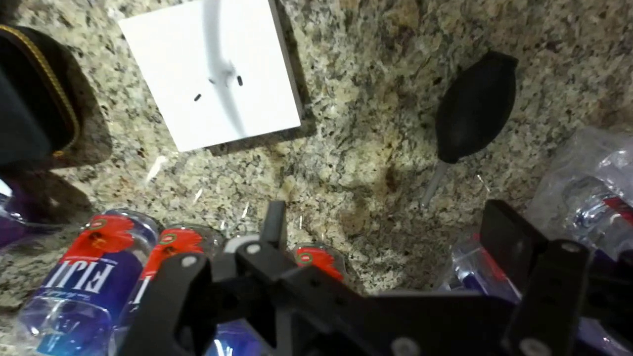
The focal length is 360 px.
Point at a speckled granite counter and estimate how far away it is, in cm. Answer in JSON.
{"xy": [356, 113], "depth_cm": 32.3}
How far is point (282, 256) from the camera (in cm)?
11.2
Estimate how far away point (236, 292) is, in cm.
11.3
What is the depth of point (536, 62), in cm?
30.4
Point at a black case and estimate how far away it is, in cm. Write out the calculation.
Location: (29, 99)
Edges: (41, 32), (41, 160)
Size in the image = 160 - 32 = 128 px
Physical size ≈ 9.6 cm
Depth = focal length * physical size / size in the image = 360 * 9.6 / 128 = 27.0 cm
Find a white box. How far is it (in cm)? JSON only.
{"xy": [212, 74], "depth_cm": 25.6}
